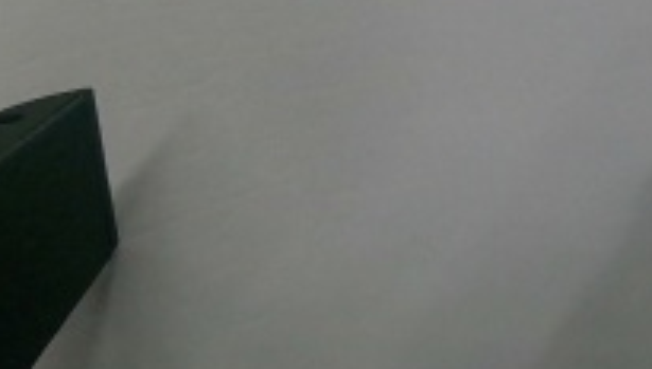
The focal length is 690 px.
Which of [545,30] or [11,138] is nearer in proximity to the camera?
[11,138]

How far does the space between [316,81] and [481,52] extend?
1.07 inches

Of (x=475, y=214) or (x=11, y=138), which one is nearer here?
(x=11, y=138)

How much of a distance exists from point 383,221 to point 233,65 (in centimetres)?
3.5

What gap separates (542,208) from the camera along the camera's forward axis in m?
0.100

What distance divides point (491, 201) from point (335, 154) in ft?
0.080

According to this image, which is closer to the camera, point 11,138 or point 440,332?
point 11,138

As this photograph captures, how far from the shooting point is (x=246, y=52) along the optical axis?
112mm

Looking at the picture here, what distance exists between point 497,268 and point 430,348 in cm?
1.5

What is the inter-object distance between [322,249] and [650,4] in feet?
0.226

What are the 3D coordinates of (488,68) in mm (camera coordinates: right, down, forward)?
(26, -19, 108)

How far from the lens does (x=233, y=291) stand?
0.327 feet

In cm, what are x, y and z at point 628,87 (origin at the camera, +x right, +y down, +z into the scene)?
(4.9, -1.5, 10.5)

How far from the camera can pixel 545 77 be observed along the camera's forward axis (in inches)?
4.22

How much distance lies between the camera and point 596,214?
0.099m

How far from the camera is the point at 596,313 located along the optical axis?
0.094 meters

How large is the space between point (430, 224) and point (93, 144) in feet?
0.152

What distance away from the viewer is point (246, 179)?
0.105 meters

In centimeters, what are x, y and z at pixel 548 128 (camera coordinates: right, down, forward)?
(3.5, -0.9, 10.4)

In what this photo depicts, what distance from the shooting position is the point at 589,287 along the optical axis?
95mm

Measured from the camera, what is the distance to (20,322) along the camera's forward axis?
0.075 metres
